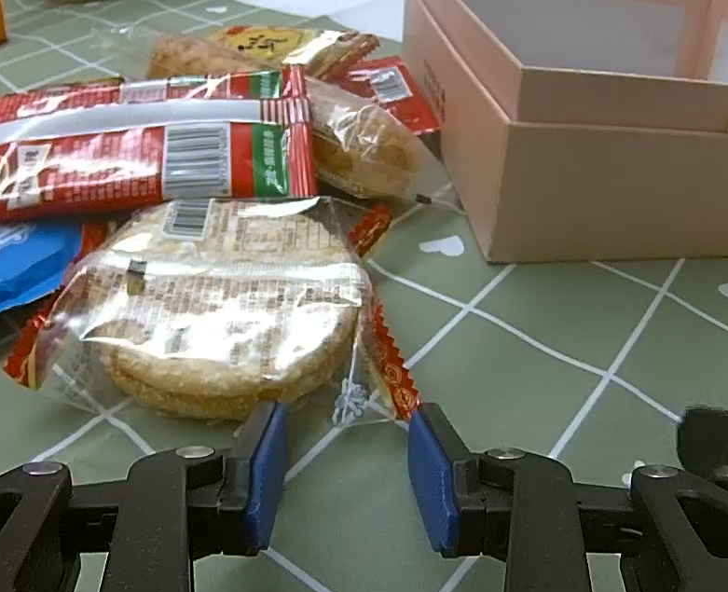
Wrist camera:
### What's the depth to the spot at x=190, y=72?
about 29.4 centimeters

### camera to the spot at x=496, y=197 distance pls
about 22.1 centimeters

### Between the spot at x=488, y=160 and the spot at x=563, y=59, which is at greater depth?
the spot at x=563, y=59

### how far is it the spot at x=653, y=222 to the spot at x=136, y=241
about 17.3 centimeters

### how far away is the spot at x=348, y=226 from the camera in this shot
about 23.9 centimeters

### I want to know how far the spot at x=348, y=226 is from the spot at x=190, y=72.
about 11.9 centimeters

### Could you check which is nearer to the camera, the spot at x=653, y=222 or the spot at x=136, y=241?
the spot at x=136, y=241

### Tell me the distance between the spot at x=496, y=197 and the spot at x=488, y=160.
about 1.5 centimeters

